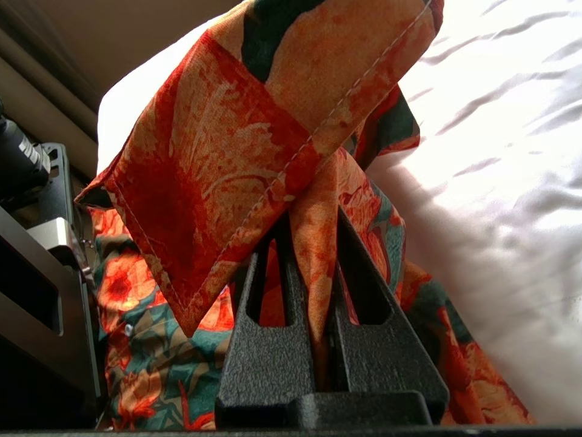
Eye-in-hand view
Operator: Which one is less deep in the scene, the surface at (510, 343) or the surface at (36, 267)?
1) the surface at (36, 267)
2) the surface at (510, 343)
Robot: 2)
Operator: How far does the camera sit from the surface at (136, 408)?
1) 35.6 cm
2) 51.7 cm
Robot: 1)
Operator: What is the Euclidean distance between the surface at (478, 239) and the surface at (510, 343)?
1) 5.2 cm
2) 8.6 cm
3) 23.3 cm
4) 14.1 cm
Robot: 2)
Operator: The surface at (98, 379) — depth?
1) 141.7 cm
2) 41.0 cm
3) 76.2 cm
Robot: 2)
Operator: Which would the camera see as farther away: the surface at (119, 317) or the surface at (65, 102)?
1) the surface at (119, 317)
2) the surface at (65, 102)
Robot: 2)
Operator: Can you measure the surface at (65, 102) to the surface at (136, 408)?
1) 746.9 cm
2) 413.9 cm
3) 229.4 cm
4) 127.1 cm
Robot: 4)
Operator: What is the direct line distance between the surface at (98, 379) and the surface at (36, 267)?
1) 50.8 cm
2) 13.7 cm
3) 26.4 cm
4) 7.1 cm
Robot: 2)
